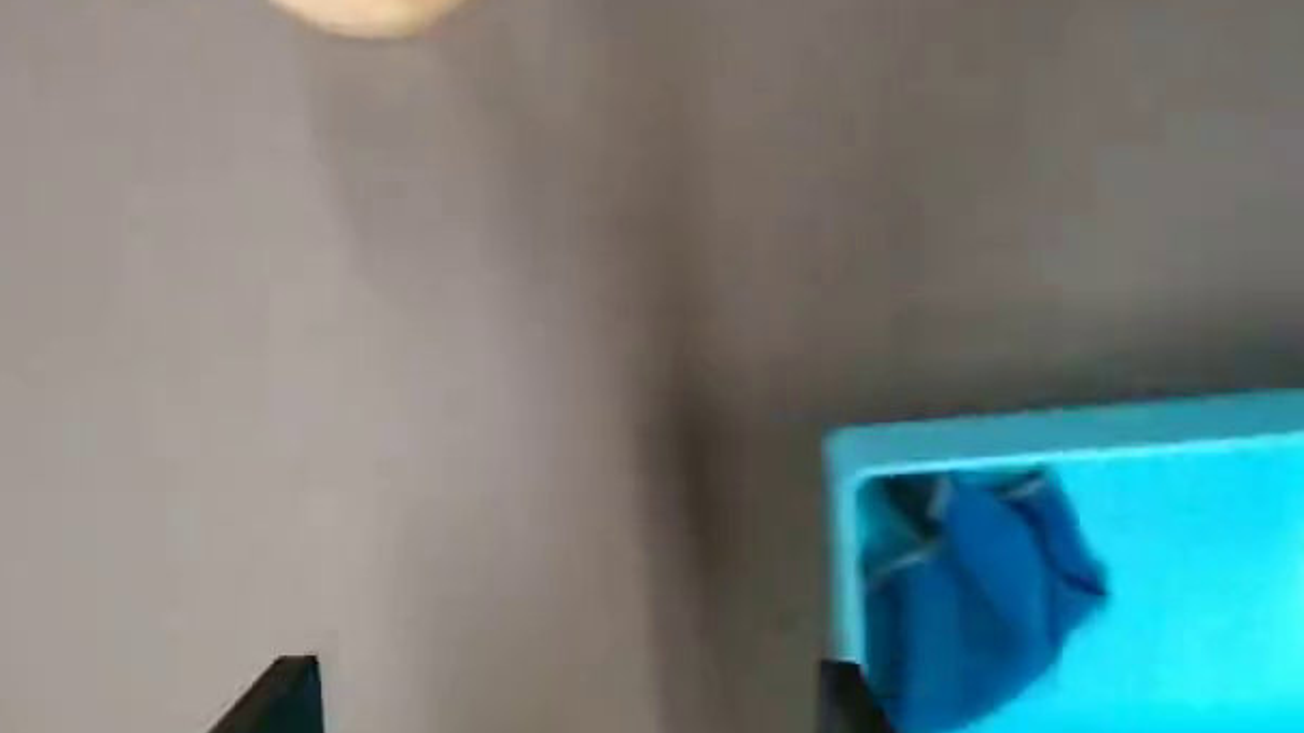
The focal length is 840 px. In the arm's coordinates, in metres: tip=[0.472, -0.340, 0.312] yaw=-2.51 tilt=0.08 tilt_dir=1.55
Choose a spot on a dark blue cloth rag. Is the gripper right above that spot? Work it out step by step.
Dark blue cloth rag: pixel (975, 609)
Spot straight below the gripper: (641, 383)
Gap right in the image ≈ 0.177 m
Gap up in the image ≈ -0.114 m
Image right, in the arm's axes = (cos(yaw), sin(yaw)) = (cos(-2.51), sin(-2.51)) = (-0.807, -0.590)
Image up, in the arm's axes = (-sin(yaw), cos(yaw)) = (0.590, -0.807)
Move = gap right × image right + gap up × image up = 0.177 × (-0.807, -0.590) + (-0.114) × (0.590, -0.807) = (-0.210, -0.012) m
Goal = tip + move = (0.472, -0.340) + (-0.210, -0.012) = (0.262, -0.352) m
Length of the move = √((-0.210)² + (-0.012)²) = 0.210 m
Lined up (within 0.02 m)? 0.210 ≥ 0.02, so no
